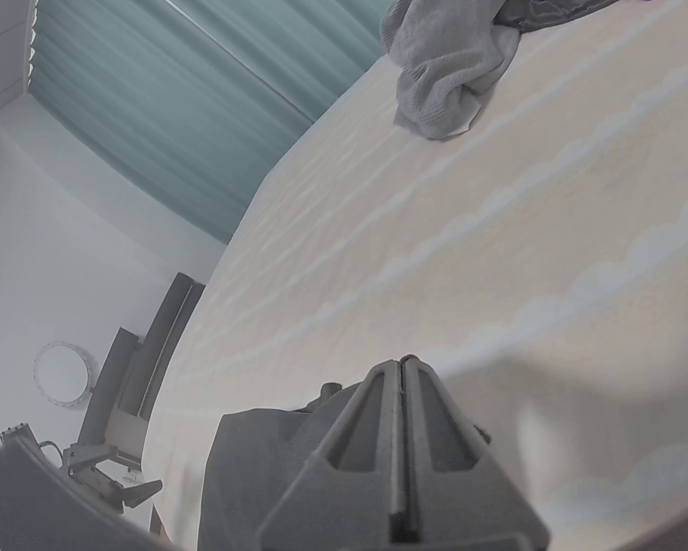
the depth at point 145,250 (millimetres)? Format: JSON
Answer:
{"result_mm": 2156}
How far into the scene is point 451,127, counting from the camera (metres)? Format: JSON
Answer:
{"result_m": 0.205}
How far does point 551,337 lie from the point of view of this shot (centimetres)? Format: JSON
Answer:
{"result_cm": 9.6}
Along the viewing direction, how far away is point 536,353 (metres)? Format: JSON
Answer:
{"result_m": 0.099}
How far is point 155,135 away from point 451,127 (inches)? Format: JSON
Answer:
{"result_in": 89.9}
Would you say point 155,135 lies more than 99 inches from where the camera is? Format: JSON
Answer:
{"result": false}
